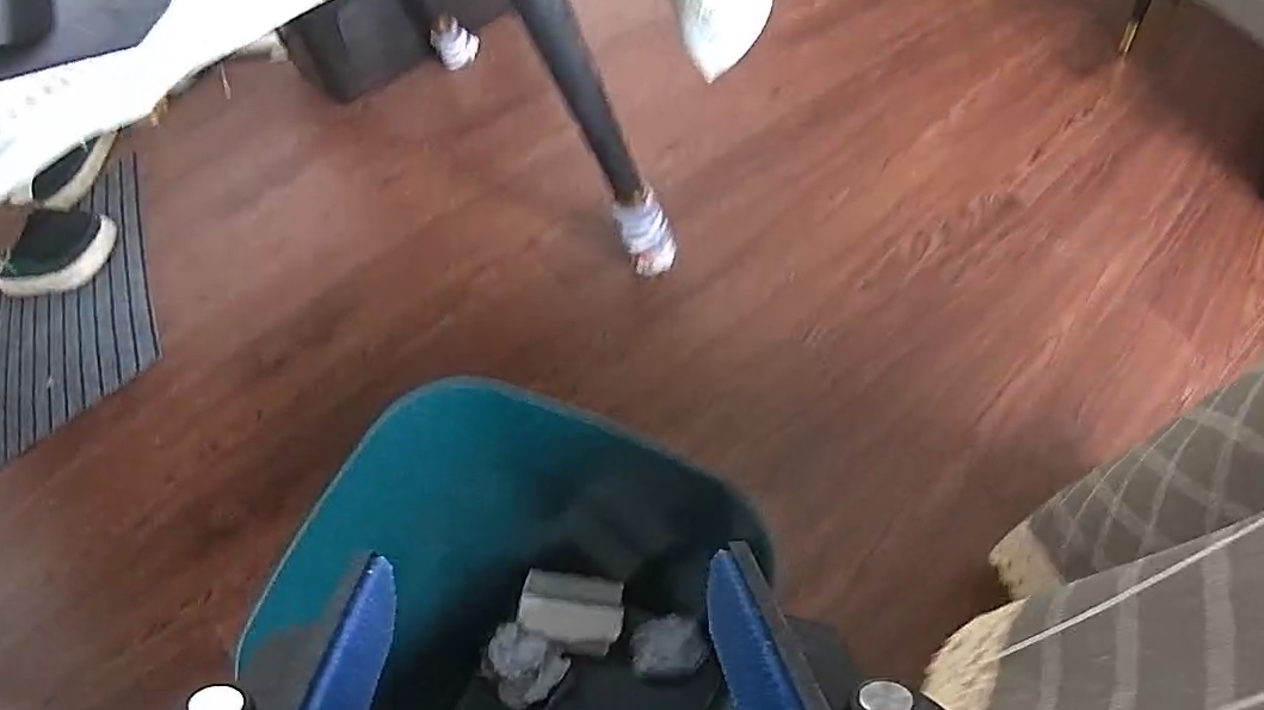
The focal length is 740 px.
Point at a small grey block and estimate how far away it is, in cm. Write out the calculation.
Pixel: (571, 603)
Edge pixels: (520, 605), (623, 621)
Span in the image = √((623 − 520)² + (621 − 605)²) = 104 px
Physical span ≈ 7.6 cm
Depth = focal length × physical span ÷ span in the image = 740 × 7.6 ÷ 104 = 54.1 cm
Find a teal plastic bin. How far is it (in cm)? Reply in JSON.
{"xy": [421, 470], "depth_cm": 42.3}
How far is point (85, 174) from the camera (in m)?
1.132
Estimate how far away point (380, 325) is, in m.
0.807
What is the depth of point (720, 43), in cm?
45.8
